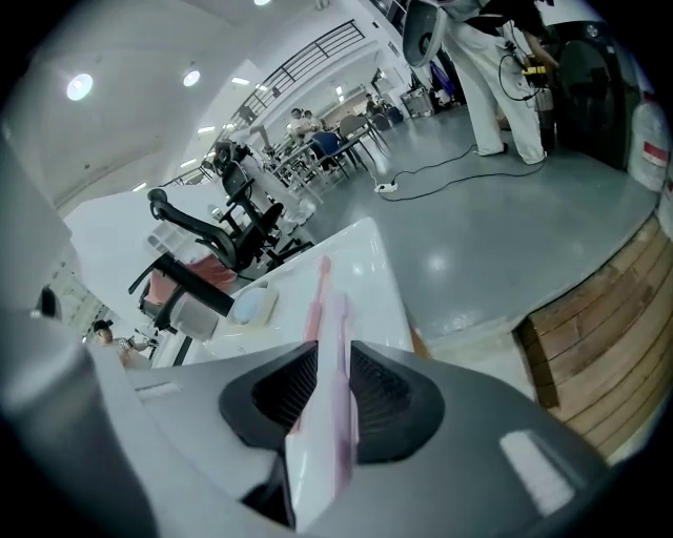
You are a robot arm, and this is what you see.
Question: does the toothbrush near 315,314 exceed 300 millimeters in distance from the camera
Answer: no

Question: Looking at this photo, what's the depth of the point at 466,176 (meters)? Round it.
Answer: 0.80 meters

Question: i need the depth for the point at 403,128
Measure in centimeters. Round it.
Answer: 265 centimeters

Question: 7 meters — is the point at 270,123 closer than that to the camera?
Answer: yes

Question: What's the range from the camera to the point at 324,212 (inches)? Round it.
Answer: 71 inches

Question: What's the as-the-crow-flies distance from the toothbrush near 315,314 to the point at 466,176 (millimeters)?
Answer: 1268 millimeters

